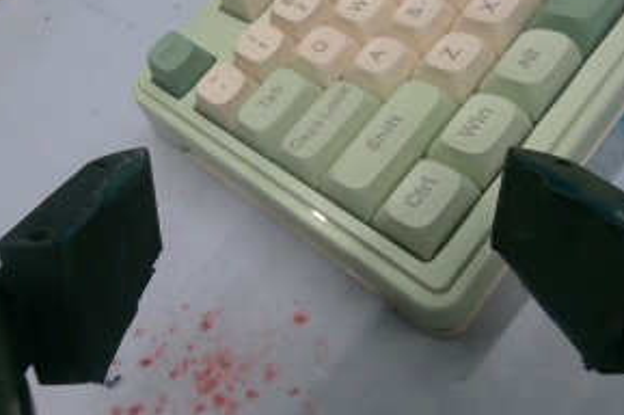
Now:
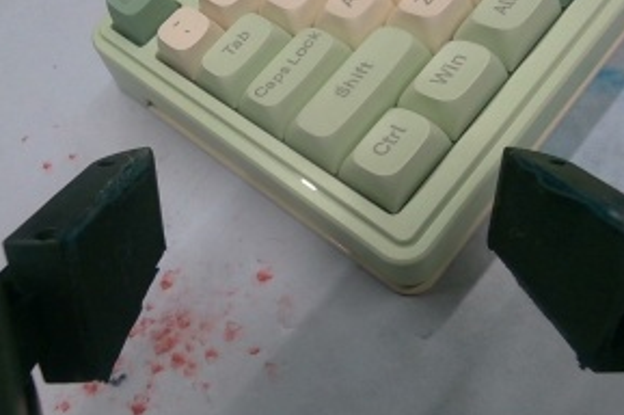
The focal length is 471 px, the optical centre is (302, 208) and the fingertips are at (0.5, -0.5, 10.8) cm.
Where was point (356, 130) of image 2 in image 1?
[388, 182]
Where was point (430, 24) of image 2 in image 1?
[456, 78]
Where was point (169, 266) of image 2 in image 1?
[208, 308]
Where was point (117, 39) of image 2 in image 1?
[156, 92]
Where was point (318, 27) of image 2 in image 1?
[348, 80]
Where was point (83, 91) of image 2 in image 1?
[121, 137]
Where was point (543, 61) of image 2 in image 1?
[567, 109]
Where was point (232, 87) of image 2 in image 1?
[267, 139]
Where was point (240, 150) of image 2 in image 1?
[273, 196]
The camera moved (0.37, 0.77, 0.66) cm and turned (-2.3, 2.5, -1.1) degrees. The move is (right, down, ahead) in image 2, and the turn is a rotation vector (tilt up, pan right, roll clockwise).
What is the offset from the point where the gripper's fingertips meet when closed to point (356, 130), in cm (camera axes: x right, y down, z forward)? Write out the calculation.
In image 1: (388, 182)
Lens distortion: small
Corrected for the turn = (388, 182) rotated by (2.3, -2.5, 1.1) degrees = (368, 165)
Shift in y = 165 − 130 = 35 px
Pixels from centre = 165 − 208 = -43 px
Depth = (focal length × move down − pixels from centre × move ahead) ÷ shift = (471 × 0.77 − (-43) × 0.66) ÷ 35 = (362.67 − (-28.38)) ÷ 35 = 391.05 ÷ 35 = 11.2 cm
Right of the camera = (x − centre x) × depth ÷ focal length = (356 − 302) × 11.2 ÷ 471 = 1.3 cm
Down from the camera = (y − centre y) × depth ÷ focal length = (130 − 208) × 11.2 ÷ 471 = -1.9 cm
Offset = (right, down, depth) − fingertips = (1.3, -1.9, 11.2) − (0.5, -0.5, 10.8) = (0.8, -1.4, 0.4) cm
Between the fingers? maybe
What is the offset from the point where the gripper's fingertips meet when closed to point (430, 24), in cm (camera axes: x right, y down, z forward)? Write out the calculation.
In image 1: (456, 78)
Lens distortion: small
Corrected for the turn = (456, 78) rotated by (2.3, -2.5, 1.1) degrees = (438, 62)
Shift in y = 62 − 24 = 38 px
Pixels from centre = 62 − 208 = -146 px
Depth = (focal length × move down − pixels from centre × move ahead) ÷ shift = (471 × 0.77 − (-146) × 0.66) ÷ 38 = (362.67 − (-96.36)) ÷ 38 = 459.03 ÷ 38 = 12.1 cm
Right of the camera = (x − centre x) × depth ÷ focal length = (430 − 302) × 12.1 ÷ 471 = 3.3 cm
Down from the camera = (y − centre y) × depth ÷ focal length = (24 − 208) × 12.1 ÷ 471 = -4.7 cm
Offset = (right, down, depth) − fingertips = (3.3, -4.7, 12.1) − (0.5, -0.5, 10.8) = (2.8, -4.2, 1.3) cm
Between the fingers? no
